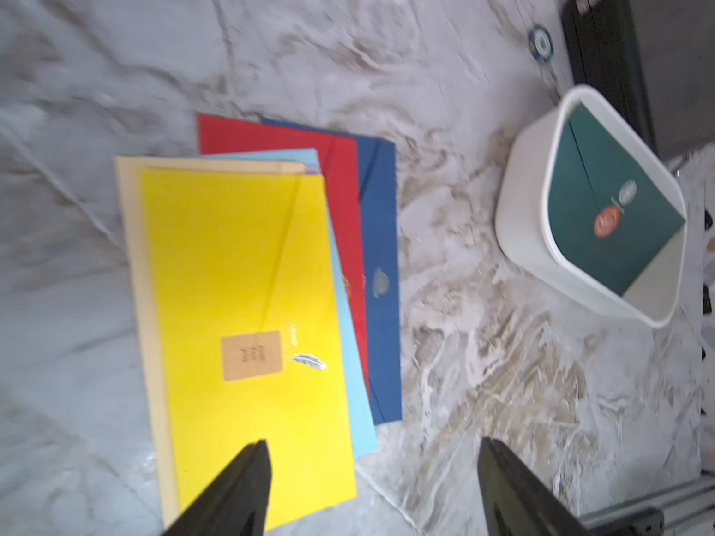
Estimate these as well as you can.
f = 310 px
Depth comparison between the point at (x=559, y=76) and the point at (x=192, y=495): which is farther?
Answer: point at (x=559, y=76)
Depth comparison between the point at (x=713, y=531) and the point at (x=195, y=348): which is farther?
Answer: point at (x=713, y=531)
Depth comparison between the point at (x=673, y=200) and the point at (x=191, y=415): which is farther?
Answer: point at (x=673, y=200)
I'd like the distance from the camera to the point at (x=179, y=469). Answer in cm. Digits only.
Answer: 18.7
I want to know how far the point at (x=195, y=348) is from the point at (x=191, y=415). Answer in cm. Digits only.
Answer: 3.7
How far apart are the point at (x=673, y=200) and the point at (x=179, y=469) in real space, point to point? Answer in cm. Digits only.
Answer: 50.7
